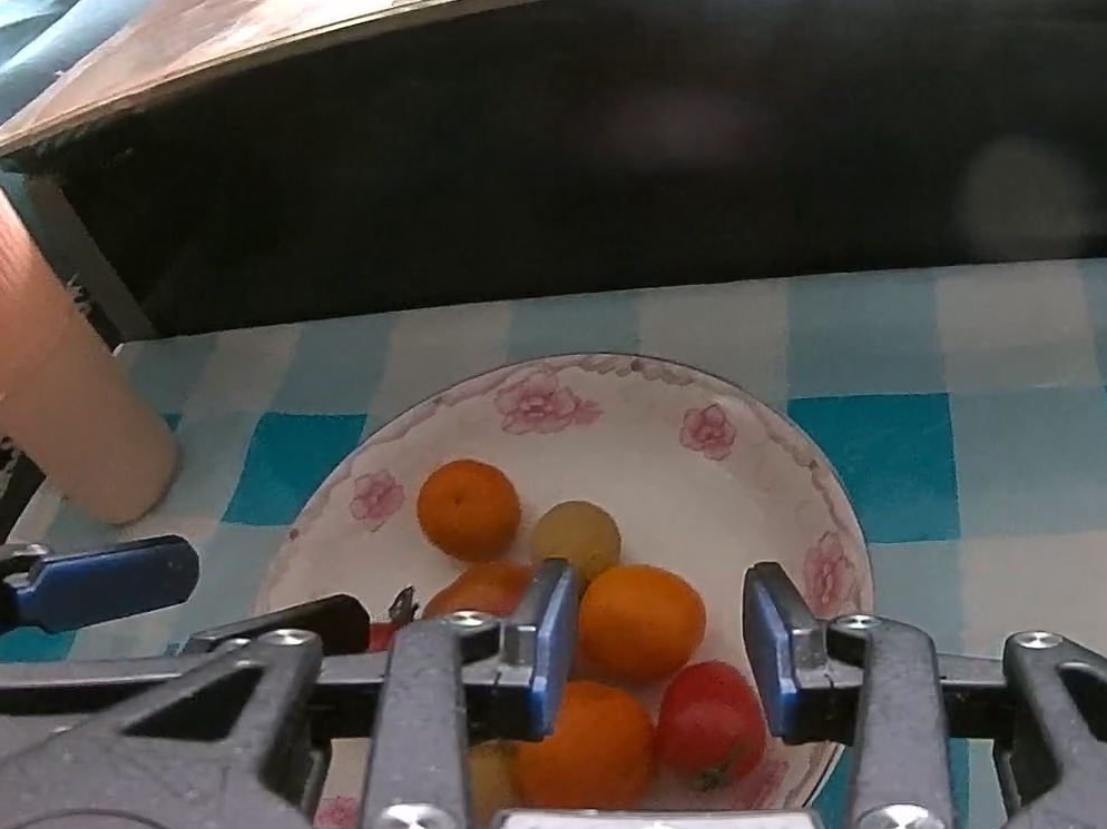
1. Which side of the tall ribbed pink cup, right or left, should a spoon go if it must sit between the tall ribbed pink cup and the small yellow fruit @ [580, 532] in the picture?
Right
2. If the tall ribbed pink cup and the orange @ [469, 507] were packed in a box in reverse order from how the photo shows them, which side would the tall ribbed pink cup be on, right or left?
Right
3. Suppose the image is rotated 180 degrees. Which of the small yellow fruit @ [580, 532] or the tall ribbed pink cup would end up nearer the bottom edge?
The tall ribbed pink cup
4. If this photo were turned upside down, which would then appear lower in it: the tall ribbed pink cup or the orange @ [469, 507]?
The tall ribbed pink cup
